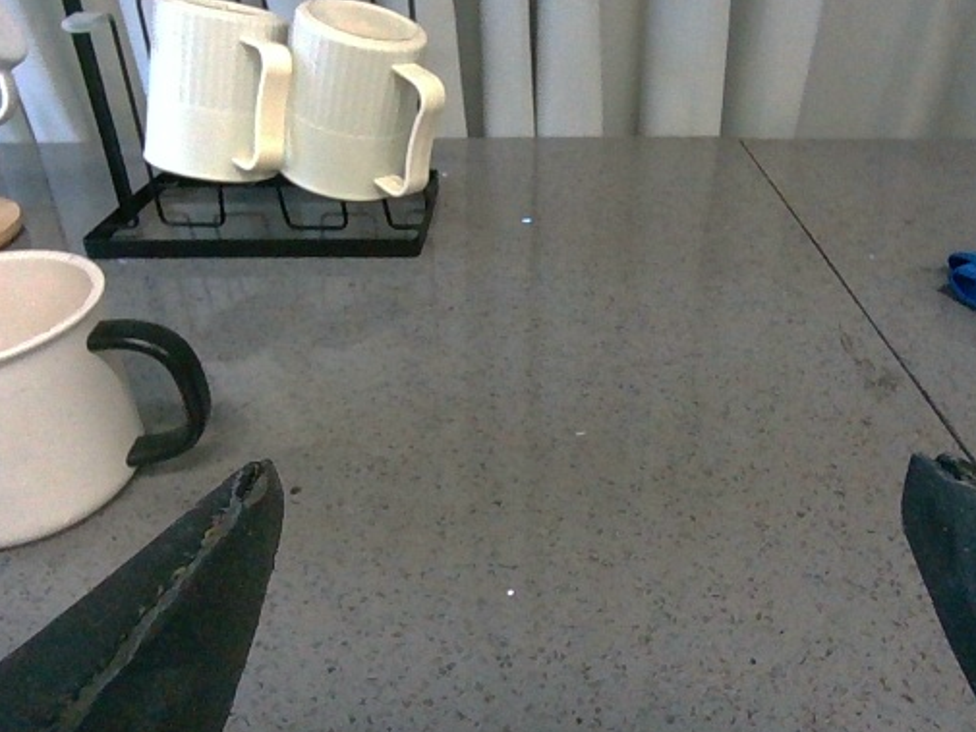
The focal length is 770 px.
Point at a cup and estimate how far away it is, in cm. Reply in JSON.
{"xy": [18, 433], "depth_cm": 26.9}
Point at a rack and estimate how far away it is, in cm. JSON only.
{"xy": [169, 217], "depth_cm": 56.2}
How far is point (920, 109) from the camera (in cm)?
72.9
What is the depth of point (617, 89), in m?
0.730
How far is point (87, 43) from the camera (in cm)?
46.1
